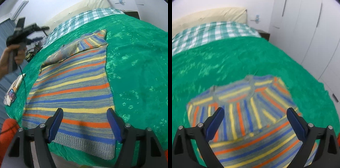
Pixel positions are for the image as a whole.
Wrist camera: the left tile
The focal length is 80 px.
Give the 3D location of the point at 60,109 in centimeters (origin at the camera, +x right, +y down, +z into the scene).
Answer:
(-3.5, 3.6, 10.8)

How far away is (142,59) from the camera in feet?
0.506

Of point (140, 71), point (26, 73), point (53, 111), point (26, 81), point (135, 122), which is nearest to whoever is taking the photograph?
point (135, 122)

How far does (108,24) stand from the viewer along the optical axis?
0.403 meters

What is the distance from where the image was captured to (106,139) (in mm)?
104

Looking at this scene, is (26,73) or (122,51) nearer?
(122,51)

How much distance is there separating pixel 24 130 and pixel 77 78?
18.7cm

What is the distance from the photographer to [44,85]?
0.996 ft

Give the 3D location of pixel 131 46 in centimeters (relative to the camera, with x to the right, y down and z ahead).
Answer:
(14.3, -11.6, 19.6)

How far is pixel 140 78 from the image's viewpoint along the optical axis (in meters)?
0.134

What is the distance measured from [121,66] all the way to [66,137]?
0.669 feet

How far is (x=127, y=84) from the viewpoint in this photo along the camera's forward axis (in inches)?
5.66

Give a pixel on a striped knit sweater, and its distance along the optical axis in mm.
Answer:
(73, 90), 206 mm

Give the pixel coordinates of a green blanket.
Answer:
(148, 72)

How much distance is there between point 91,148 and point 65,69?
0.866 feet

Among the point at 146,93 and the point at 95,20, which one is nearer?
the point at 146,93

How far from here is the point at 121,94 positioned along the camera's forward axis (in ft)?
0.458

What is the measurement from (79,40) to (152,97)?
0.435 meters

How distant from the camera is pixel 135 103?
0.115m

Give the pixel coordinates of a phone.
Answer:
[12, 95]
